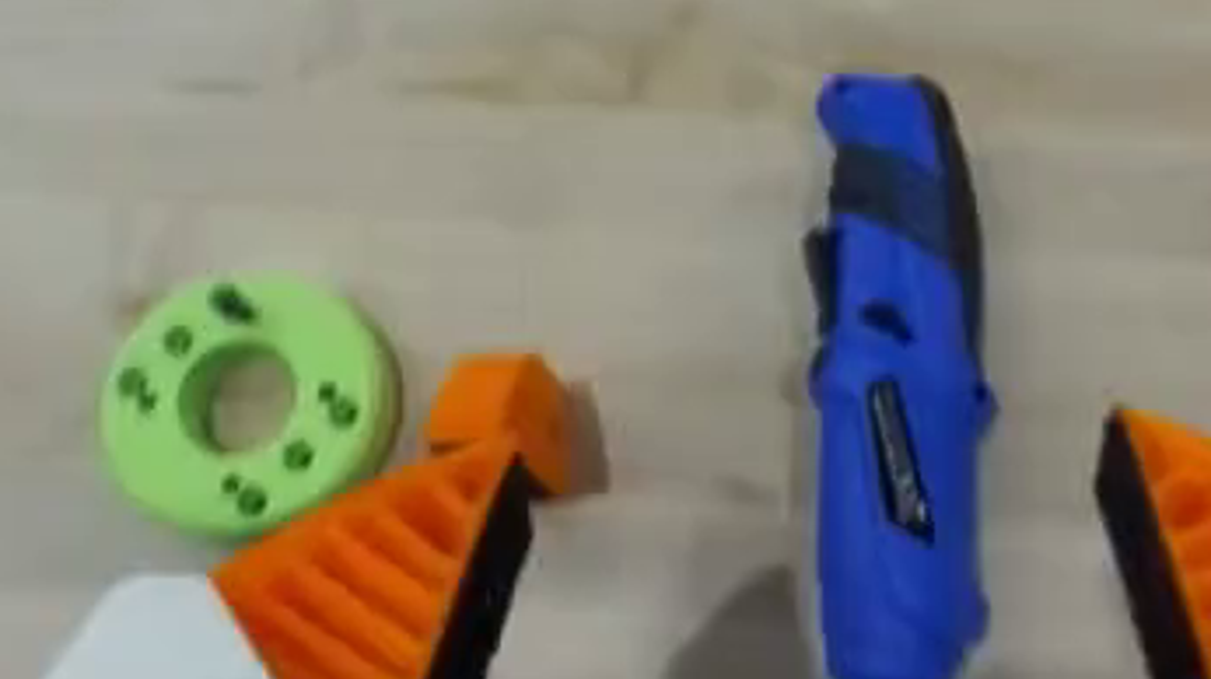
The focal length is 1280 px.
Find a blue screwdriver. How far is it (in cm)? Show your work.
Location: (894, 250)
Edges: (819, 439), (983, 433)
Apparent size = √((983 - 819)² + (439 - 433)²) = 164 px
Real size ≈ 4.9 cm
Depth = focal length · real size / apparent size = 1280 · 4.9 / 164 = 38.2 cm
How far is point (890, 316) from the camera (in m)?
0.38
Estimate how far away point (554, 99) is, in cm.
45.0
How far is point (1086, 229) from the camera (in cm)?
43.1
